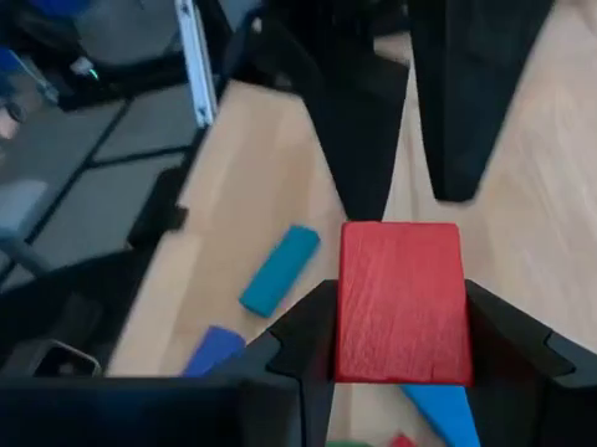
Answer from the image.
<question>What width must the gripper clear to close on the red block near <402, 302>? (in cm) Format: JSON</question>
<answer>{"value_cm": 2.9}</answer>
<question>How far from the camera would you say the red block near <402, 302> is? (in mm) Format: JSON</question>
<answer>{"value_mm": 89}</answer>
